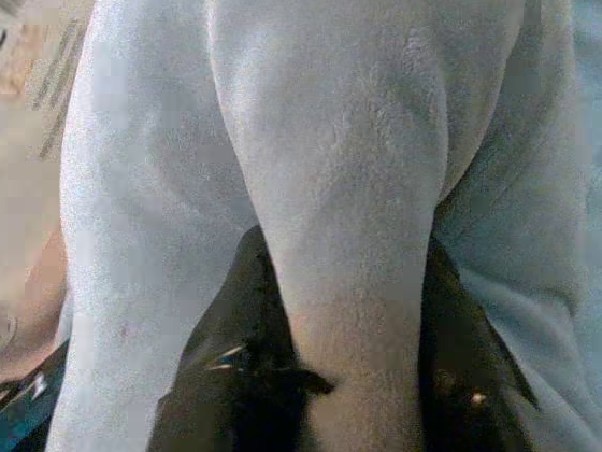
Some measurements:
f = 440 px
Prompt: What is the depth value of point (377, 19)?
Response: 6.3 cm.

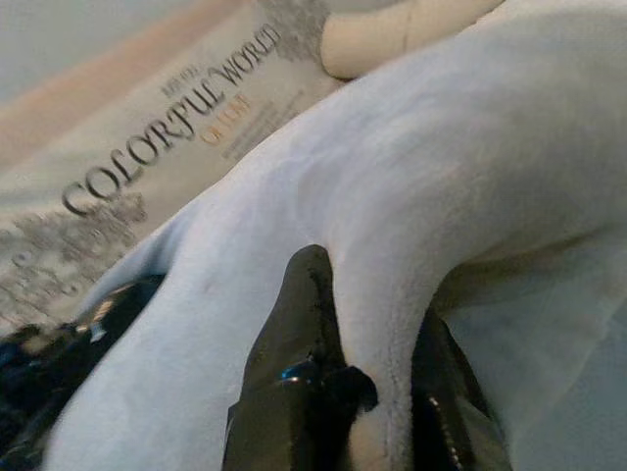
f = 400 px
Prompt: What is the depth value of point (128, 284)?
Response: 20.5 cm.

